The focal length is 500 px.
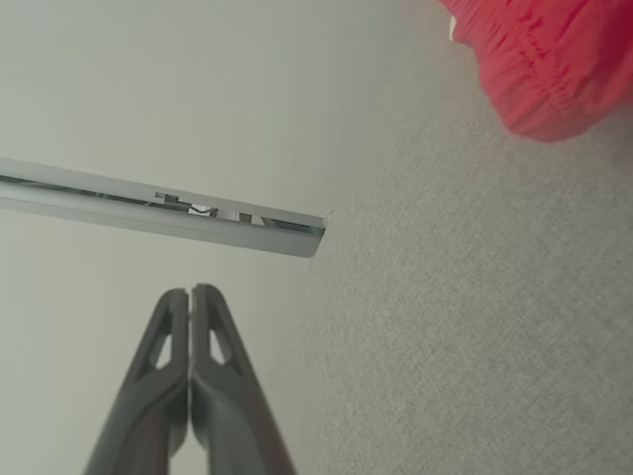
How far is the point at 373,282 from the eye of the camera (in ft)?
1.046

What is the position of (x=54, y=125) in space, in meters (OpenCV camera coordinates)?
(-0.286, -0.125, 0.497)

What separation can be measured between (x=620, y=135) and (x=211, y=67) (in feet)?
1.366

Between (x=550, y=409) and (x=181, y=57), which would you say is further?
(x=181, y=57)

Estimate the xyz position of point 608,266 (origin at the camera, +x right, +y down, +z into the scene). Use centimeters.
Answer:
(8.6, 0.8, 17.6)

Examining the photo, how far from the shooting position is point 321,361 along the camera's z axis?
371 millimetres

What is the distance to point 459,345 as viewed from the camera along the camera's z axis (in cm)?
23.5

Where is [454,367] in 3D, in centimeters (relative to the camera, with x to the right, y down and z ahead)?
(5.6, 5.5, 23.5)

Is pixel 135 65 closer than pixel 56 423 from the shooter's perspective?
Yes

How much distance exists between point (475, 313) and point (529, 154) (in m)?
0.067

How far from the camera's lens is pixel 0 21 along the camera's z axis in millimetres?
430

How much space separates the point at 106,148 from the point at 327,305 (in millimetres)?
321

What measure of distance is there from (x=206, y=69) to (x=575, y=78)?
0.426 meters

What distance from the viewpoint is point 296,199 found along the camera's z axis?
2.073 ft

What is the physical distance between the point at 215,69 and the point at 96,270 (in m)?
0.306

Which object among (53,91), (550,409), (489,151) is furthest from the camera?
(53,91)

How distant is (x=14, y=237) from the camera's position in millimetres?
562

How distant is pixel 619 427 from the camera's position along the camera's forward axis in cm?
16.4

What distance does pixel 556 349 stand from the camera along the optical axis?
0.620 ft

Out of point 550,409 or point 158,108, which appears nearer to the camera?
point 550,409

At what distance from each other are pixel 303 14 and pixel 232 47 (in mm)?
79

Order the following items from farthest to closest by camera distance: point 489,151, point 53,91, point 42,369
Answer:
point 42,369 → point 53,91 → point 489,151

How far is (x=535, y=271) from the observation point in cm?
20.3
